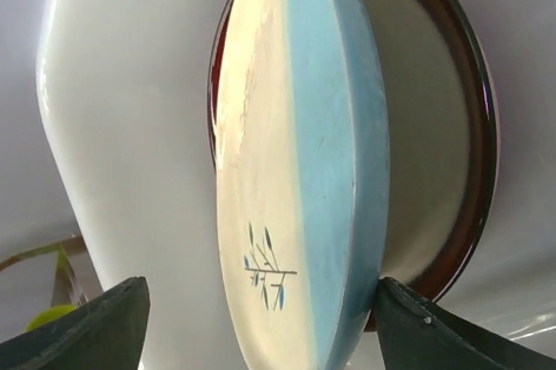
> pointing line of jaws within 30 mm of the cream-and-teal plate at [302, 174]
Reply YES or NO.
YES
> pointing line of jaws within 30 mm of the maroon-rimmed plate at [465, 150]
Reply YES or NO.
NO
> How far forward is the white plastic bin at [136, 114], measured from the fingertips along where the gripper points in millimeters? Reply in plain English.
Something like 174 mm.
